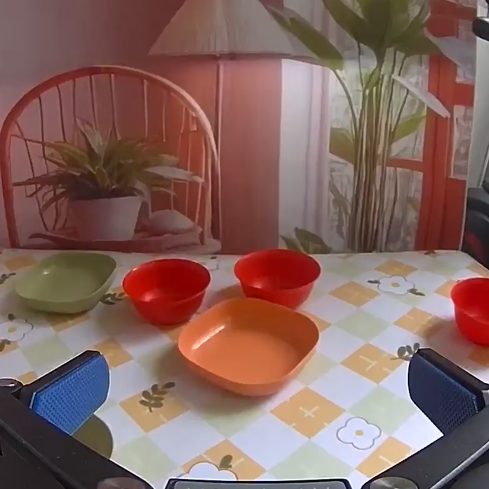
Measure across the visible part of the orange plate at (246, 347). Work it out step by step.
True size ≈ 14.3 cm
Edge pixels: (196, 318), (299, 369)
Size in the image = √((299 - 196)² + (369 - 318)²) = 115 px
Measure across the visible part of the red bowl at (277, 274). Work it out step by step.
True size ≈ 11.4 cm
Edge pixels: (235, 264), (312, 284)
Size in the image = √((312 - 235)² + (284 - 264)²) = 80 px
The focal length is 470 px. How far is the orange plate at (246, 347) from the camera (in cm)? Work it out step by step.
Distance from the camera = focal length × true size / size in the image = 470 × 14.3 / 115 = 58.4 cm
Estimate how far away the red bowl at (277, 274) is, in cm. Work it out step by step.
Distance from the camera = focal length × true size / size in the image = 470 × 11.4 / 80 = 67.0 cm
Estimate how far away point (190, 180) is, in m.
0.869
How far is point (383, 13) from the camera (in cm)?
76.2
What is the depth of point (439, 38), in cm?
78.8
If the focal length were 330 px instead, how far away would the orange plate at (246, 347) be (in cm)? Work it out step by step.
Distance from the camera = focal length × true size / size in the image = 330 × 14.3 / 115 = 41.0 cm
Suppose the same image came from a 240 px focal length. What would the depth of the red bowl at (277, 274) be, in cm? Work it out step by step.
Distance from the camera = focal length × true size / size in the image = 240 × 11.4 / 80 = 34.2 cm
